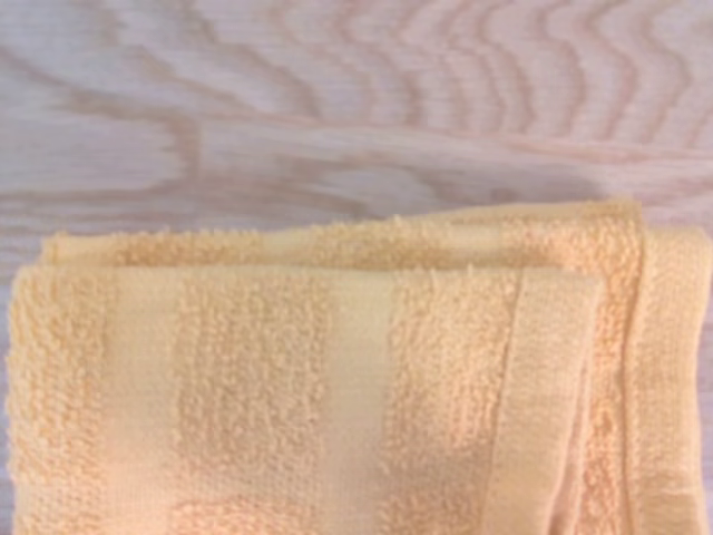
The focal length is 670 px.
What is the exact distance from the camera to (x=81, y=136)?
182mm

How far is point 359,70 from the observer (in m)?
0.193

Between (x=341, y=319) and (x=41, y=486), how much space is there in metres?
0.075

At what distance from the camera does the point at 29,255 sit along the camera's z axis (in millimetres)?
178

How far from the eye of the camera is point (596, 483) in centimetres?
16.5

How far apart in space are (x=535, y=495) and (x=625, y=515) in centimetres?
2.6

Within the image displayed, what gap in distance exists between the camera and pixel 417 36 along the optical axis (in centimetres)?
19.6

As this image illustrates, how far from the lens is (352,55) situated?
0.193 meters

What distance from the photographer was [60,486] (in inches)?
5.83

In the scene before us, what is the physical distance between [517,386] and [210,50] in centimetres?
12.3

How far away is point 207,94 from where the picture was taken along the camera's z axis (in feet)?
0.615

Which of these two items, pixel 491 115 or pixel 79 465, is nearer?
pixel 79 465

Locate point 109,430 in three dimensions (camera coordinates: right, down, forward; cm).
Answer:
(-5.6, 3.5, 14.8)

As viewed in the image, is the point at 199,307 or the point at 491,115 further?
the point at 491,115

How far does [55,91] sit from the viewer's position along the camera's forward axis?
7.19 inches

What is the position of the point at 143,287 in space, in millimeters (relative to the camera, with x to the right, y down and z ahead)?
(-50, 3, 149)

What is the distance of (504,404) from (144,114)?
0.123m

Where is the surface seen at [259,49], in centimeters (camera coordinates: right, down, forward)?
(-3.0, -6.3, 19.0)

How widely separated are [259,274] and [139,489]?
0.055 meters
